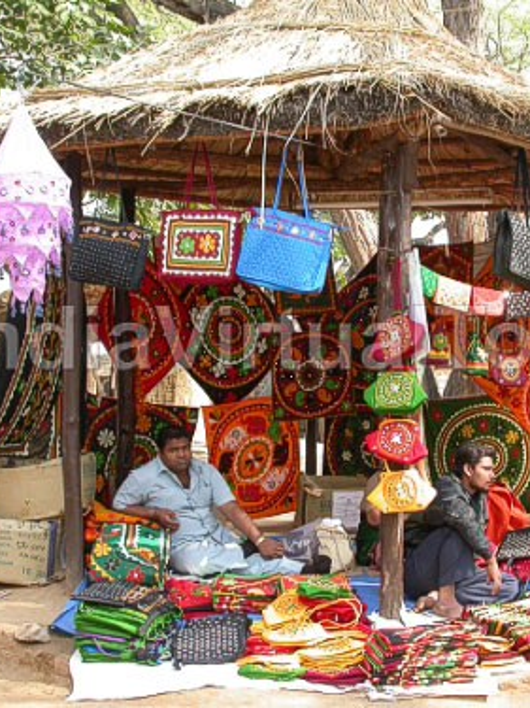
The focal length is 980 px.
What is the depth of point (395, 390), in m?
4.832
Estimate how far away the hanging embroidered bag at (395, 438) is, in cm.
484.0
